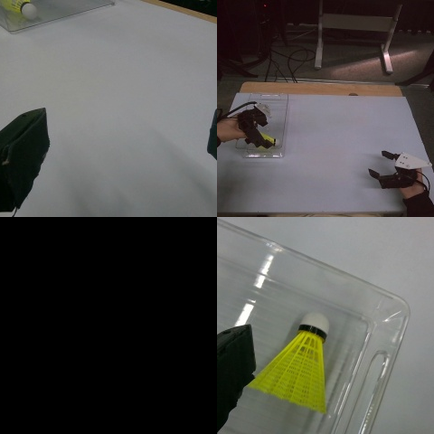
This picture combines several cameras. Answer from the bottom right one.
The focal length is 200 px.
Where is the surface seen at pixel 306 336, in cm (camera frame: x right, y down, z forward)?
(-1.7, 0.9, 17.6)

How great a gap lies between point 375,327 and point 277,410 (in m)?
0.128

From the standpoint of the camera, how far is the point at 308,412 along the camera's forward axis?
192 mm

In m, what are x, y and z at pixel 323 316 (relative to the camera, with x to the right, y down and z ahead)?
(-0.002, -0.008, 0.191)

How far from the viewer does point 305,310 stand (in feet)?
0.656

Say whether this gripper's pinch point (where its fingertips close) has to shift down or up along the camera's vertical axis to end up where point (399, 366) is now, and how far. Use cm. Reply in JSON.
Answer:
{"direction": "down", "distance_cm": 3.6}

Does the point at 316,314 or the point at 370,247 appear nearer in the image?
the point at 316,314

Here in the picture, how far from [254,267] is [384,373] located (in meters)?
0.172

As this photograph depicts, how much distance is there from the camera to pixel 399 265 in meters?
0.213

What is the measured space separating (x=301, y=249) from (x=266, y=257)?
0.121 feet

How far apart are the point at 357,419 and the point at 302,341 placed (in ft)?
0.322

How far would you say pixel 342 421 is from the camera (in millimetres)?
194

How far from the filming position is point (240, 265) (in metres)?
0.199

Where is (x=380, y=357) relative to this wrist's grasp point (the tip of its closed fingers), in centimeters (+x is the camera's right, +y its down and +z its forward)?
(4.3, 2.6, 8.9)

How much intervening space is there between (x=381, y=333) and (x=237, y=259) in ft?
0.544

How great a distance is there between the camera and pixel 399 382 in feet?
0.662

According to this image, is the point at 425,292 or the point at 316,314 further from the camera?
the point at 425,292

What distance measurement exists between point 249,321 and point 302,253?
0.088m

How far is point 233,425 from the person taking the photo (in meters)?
0.186

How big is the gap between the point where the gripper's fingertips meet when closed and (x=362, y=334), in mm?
93

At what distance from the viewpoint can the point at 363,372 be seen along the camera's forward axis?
200 millimetres

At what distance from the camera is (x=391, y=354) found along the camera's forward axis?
0.204m

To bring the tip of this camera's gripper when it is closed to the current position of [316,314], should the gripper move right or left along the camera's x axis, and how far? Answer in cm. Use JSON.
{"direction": "left", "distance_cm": 2.2}

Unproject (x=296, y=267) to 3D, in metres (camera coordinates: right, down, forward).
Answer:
(-0.029, -0.060, 0.203)
